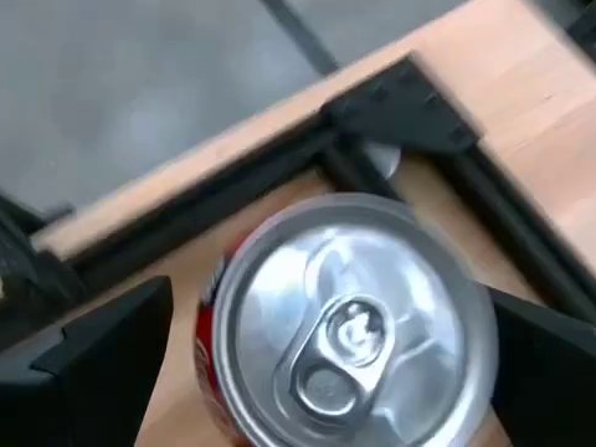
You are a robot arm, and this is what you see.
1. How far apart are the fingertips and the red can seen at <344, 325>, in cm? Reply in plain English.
My estimate: 3.3 cm.
